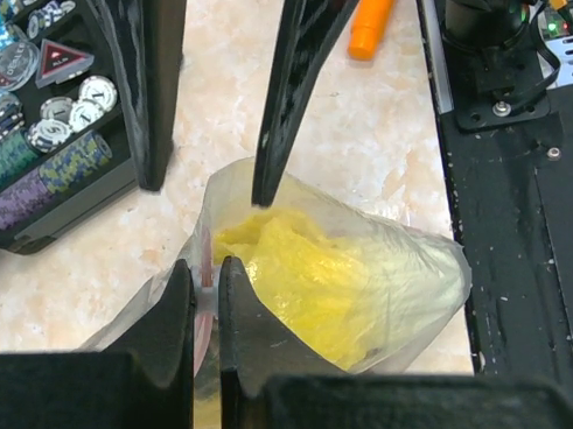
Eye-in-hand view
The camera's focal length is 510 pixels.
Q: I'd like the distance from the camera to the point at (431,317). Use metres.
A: The camera is 0.327 metres from the point at (431,317).
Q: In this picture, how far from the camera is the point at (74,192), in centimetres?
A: That's 47.0 centimetres.
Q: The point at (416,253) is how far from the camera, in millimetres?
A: 321 millimetres from the camera.
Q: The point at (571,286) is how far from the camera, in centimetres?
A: Its depth is about 40.1 centimetres.
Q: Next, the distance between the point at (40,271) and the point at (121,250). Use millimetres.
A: Best guess: 102 millimetres.
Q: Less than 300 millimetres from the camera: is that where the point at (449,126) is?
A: nope
